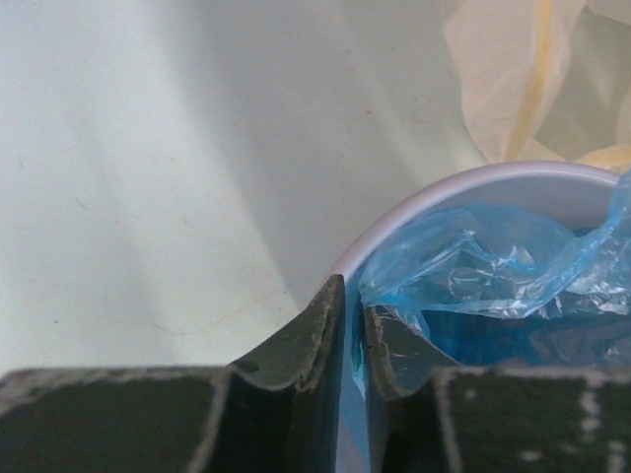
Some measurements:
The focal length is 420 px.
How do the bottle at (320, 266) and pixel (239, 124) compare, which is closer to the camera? The camera can't see the bottle from here.
Would pixel (114, 278) be farther from the viewpoint than pixel (582, 360)? Reply YES or NO. YES
